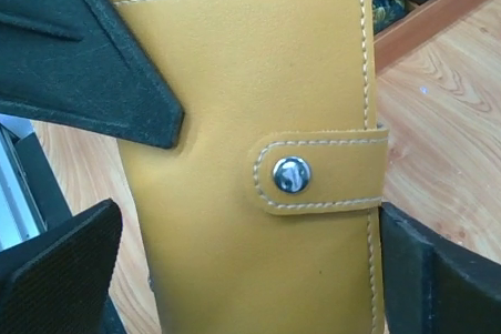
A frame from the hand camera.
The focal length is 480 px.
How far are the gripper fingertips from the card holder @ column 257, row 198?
About 2.0 centimeters.

